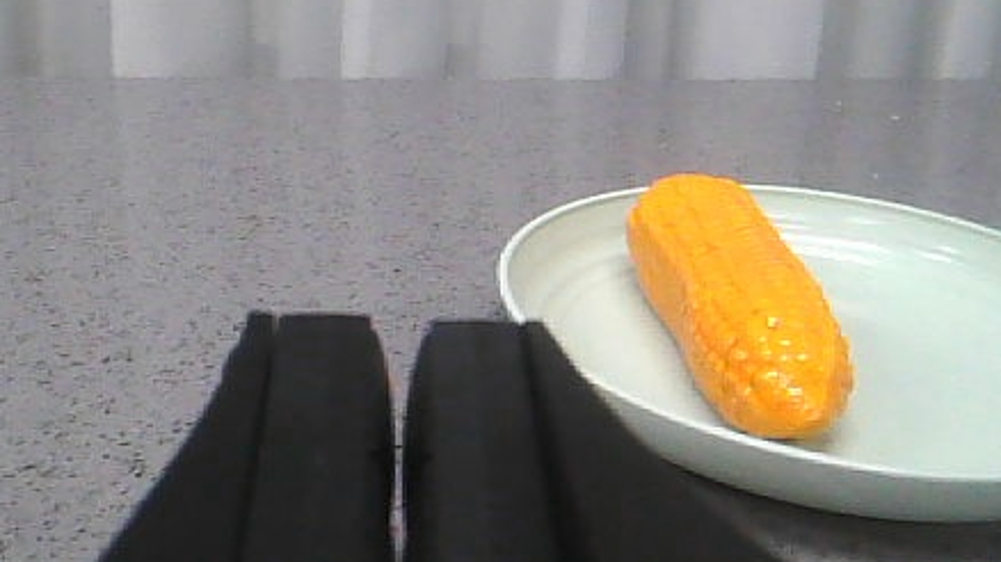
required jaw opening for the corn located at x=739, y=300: 4.4 centimetres
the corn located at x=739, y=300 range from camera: 32.1 centimetres
